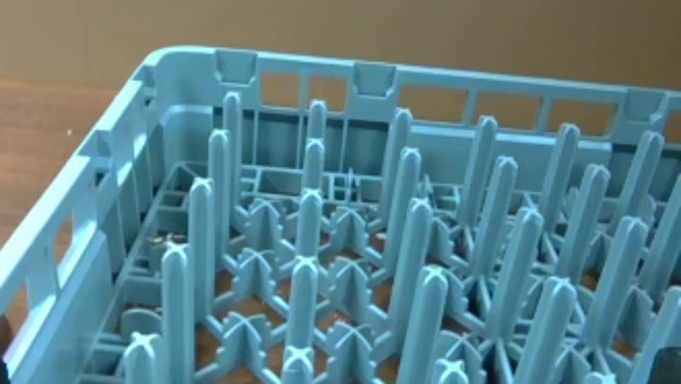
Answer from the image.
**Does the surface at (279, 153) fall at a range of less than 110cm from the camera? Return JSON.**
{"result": true}

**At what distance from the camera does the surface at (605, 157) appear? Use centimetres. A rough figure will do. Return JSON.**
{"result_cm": 47}

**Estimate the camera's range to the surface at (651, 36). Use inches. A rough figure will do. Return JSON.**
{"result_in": 23}

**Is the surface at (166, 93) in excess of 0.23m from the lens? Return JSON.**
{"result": true}

